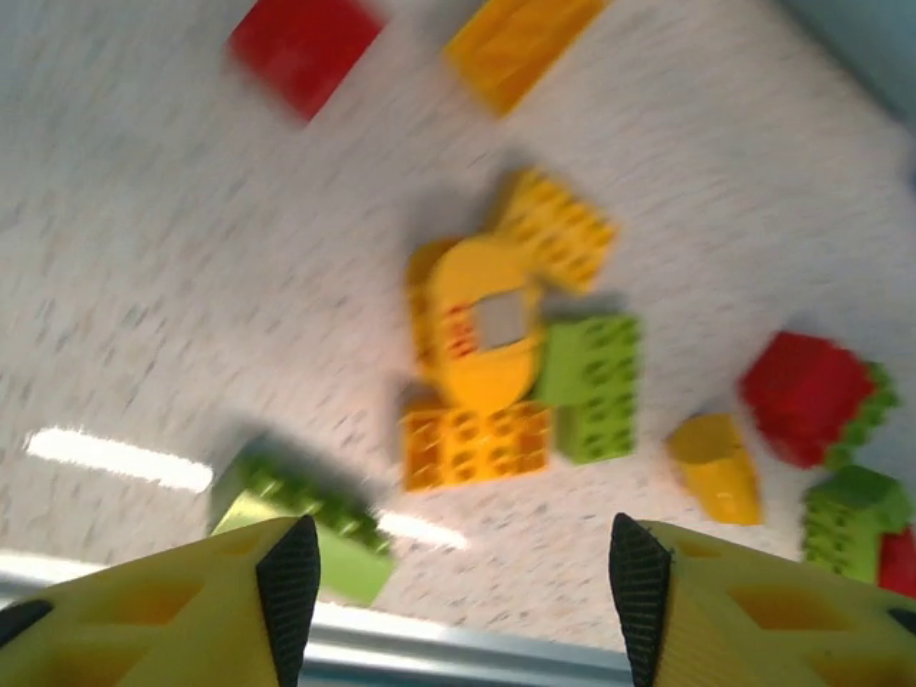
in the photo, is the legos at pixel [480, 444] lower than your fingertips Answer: no
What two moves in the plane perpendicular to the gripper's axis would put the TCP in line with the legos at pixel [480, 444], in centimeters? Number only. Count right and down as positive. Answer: [0.5, 6.1]
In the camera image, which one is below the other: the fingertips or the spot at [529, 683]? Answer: the spot at [529, 683]
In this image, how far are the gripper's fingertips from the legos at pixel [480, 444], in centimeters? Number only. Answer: 12.5
